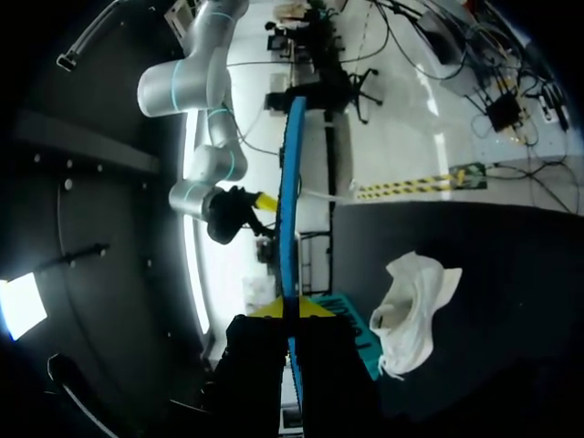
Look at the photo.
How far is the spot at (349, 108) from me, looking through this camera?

around 2.3m

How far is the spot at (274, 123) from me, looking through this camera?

around 3.0m

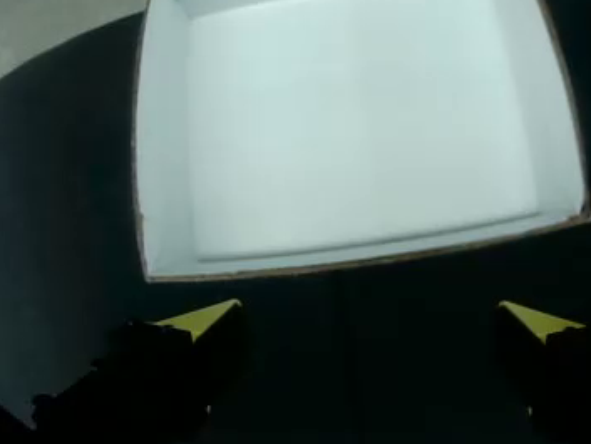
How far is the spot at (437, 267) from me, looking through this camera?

around 0.3m

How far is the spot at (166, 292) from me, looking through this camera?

around 0.4m

